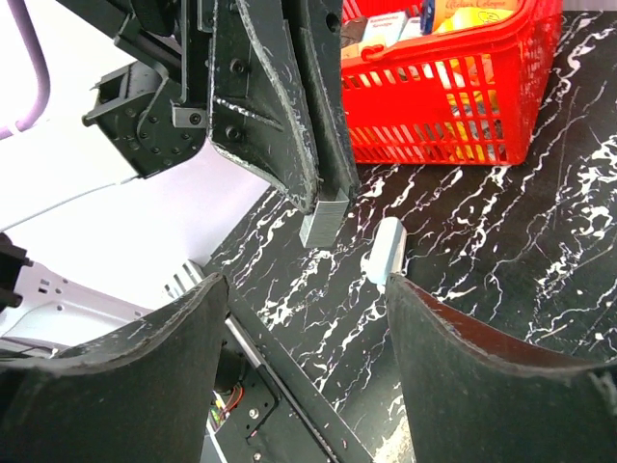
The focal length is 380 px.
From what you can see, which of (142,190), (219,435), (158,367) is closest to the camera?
(158,367)

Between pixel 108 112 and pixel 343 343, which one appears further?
pixel 343 343

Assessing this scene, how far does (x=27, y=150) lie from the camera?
25.3 centimetres

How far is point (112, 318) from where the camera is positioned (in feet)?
1.36

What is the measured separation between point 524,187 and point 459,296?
0.562 ft

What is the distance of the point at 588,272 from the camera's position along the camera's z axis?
1.339 ft

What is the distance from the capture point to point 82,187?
0.897 feet

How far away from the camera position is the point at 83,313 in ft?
1.28

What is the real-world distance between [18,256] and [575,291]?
1.876ft

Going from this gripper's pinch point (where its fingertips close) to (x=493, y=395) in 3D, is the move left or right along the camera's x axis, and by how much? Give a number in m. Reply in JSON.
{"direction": "right", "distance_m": 0.031}

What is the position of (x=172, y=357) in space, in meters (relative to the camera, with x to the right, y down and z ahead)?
(-0.032, 0.028, 0.085)

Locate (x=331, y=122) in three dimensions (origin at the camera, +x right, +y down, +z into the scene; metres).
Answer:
(0.007, -0.044, 0.147)

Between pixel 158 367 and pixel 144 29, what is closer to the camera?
pixel 158 367

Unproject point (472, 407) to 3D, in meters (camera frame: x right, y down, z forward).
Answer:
(0.029, 0.031, 0.067)

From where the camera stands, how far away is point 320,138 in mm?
152

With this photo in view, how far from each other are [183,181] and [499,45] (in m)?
0.58

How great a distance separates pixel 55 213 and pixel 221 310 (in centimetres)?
64.5

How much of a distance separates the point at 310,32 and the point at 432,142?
41.1cm

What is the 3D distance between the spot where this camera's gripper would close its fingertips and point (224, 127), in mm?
90

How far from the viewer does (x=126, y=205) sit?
696 millimetres

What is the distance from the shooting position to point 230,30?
0.533ft

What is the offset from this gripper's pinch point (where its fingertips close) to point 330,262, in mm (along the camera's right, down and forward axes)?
(30, 24, 459)

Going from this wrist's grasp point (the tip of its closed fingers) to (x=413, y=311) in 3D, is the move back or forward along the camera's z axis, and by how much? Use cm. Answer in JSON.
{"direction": "back", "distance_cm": 4.3}

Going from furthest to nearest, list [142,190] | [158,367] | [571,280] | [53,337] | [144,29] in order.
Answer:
[142,190] → [571,280] → [53,337] → [144,29] → [158,367]

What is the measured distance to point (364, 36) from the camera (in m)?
0.65

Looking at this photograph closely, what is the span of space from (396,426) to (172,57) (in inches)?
17.01

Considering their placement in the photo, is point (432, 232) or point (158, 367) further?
point (432, 232)
